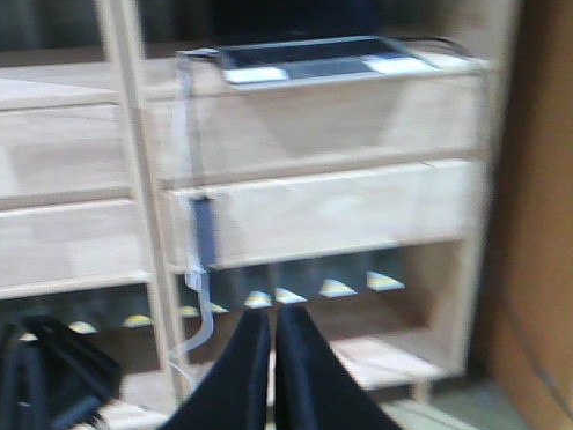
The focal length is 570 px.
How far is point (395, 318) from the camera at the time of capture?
1365 mm

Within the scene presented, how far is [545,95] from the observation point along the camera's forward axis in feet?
3.307

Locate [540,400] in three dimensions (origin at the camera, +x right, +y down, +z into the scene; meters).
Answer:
(0.511, 0.375, 1.186)

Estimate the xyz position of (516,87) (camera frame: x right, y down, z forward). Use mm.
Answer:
(428, -239, 1079)

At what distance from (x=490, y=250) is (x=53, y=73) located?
0.936m

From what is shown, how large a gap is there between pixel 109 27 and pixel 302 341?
0.762 m

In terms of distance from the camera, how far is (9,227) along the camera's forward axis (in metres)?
0.875

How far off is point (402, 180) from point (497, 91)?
20.7 centimetres

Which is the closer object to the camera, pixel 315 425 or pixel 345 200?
pixel 315 425

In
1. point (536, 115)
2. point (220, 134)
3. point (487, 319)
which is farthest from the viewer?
point (487, 319)

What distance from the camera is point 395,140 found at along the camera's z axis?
37.27 inches

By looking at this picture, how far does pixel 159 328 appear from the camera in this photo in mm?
1024

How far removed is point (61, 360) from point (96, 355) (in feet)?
0.238

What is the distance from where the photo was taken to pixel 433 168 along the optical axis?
983 mm

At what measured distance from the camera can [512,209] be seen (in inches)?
45.59

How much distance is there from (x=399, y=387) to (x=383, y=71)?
31.27 inches

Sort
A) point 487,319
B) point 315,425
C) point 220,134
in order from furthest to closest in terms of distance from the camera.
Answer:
point 487,319 → point 220,134 → point 315,425

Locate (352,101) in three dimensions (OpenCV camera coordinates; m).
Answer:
(0.103, -0.179, 0.897)

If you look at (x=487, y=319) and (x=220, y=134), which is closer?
(x=220, y=134)

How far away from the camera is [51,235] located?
0.894 meters

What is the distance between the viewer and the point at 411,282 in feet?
4.598

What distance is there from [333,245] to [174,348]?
0.351 m

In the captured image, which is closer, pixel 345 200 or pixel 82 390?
pixel 345 200
